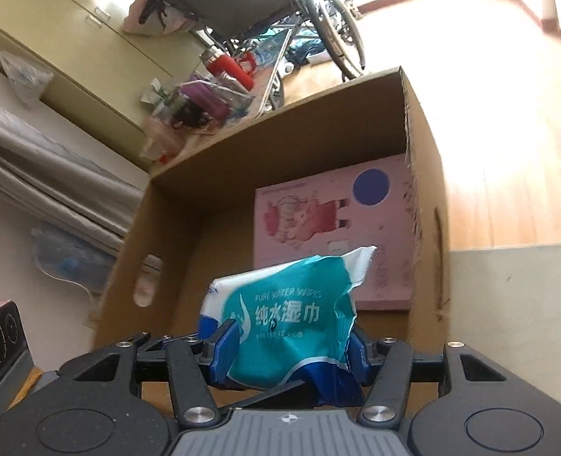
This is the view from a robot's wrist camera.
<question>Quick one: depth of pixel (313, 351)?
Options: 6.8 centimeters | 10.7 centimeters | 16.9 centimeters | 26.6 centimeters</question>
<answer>10.7 centimeters</answer>
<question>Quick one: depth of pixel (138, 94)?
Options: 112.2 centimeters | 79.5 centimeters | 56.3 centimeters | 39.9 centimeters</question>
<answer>112.2 centimeters</answer>
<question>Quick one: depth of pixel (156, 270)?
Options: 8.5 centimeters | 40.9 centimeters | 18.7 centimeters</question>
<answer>40.9 centimeters</answer>
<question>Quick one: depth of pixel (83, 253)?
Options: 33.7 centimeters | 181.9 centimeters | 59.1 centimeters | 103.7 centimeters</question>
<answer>103.7 centimeters</answer>
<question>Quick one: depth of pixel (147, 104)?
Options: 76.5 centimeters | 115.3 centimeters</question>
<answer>115.3 centimeters</answer>
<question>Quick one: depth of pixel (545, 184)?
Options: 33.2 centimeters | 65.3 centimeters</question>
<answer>65.3 centimeters</answer>
